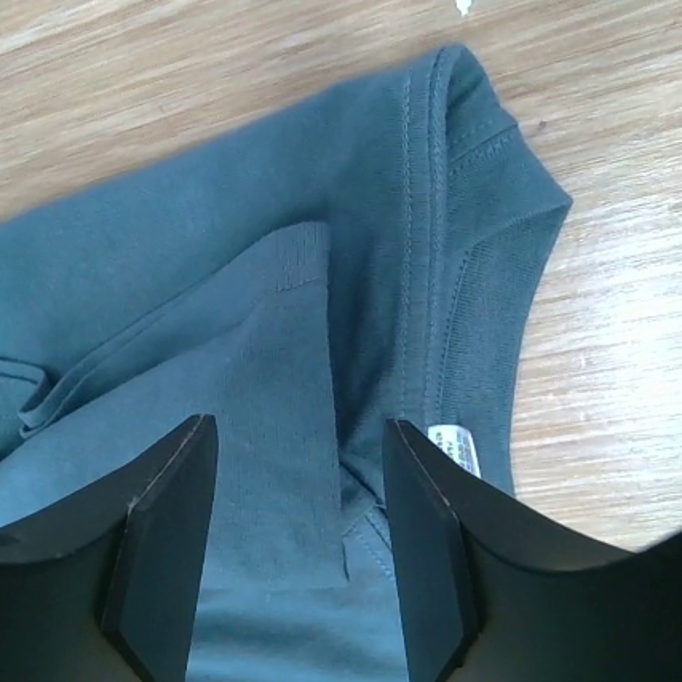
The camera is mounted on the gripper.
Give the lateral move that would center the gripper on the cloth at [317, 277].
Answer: Right 0.005 metres
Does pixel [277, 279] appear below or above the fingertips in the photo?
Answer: Above
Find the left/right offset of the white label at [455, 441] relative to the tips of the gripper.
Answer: Right 0.048 metres
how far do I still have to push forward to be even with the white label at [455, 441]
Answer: 0.022 metres
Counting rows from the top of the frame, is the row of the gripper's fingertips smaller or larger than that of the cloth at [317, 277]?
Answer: Larger
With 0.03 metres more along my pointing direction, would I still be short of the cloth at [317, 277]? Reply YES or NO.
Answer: YES
